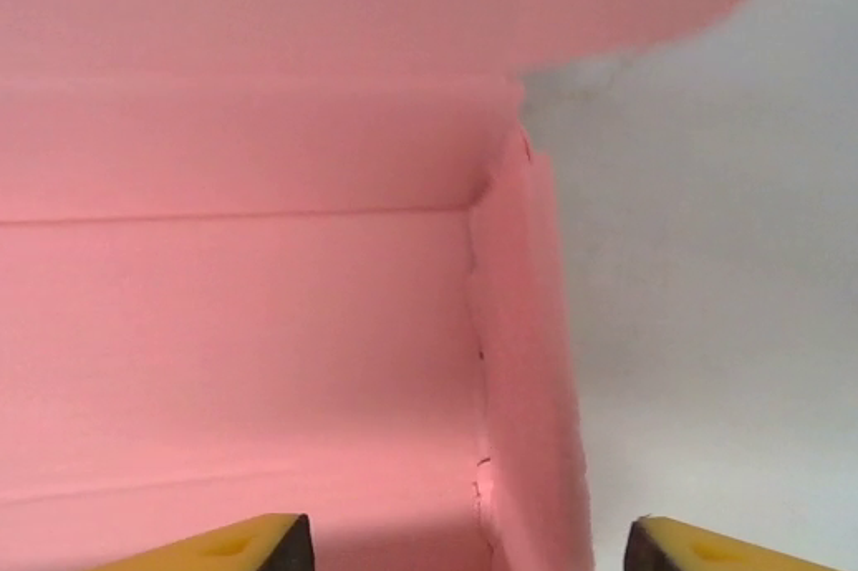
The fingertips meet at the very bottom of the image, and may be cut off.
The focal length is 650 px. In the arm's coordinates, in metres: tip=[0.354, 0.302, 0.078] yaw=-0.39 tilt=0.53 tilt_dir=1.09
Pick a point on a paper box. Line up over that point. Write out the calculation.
Paper box: at (249, 273)
Where the gripper would land: (453, 469)
Gap right in the image ≈ -0.049 m
Gap up in the image ≈ 0.046 m
Image right, in the arm's axes = (cos(yaw), sin(yaw)) = (cos(-0.39), sin(-0.39)) = (0.925, -0.380)
Image up, in the arm's axes = (-sin(yaw), cos(yaw)) = (0.380, 0.925)
Move = gap right × image right + gap up × image up = -0.049 × (0.925, -0.380) + 0.046 × (0.380, 0.925) = (-0.028, 0.061) m
Target = tip + move = (0.354, 0.302) + (-0.028, 0.061) = (0.326, 0.363) m
Length of the move = √((-0.028)² + 0.061²) = 0.067 m
Lined up before the move (within 0.02 m)? 0.067 ≥ 0.02, so no
